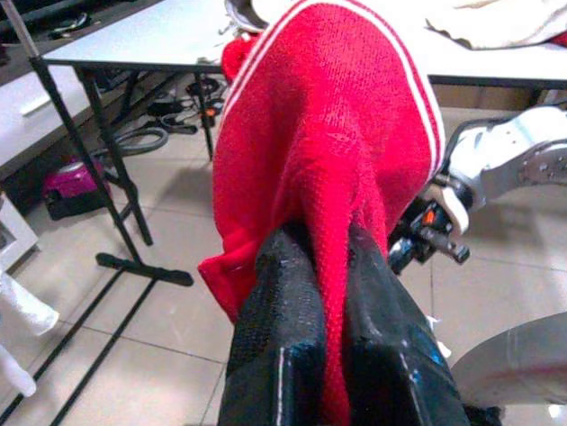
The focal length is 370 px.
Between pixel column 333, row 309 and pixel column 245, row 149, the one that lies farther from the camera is pixel column 245, row 149.
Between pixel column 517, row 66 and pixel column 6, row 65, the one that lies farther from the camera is pixel column 6, row 65.
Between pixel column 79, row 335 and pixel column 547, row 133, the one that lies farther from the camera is pixel column 79, row 335.
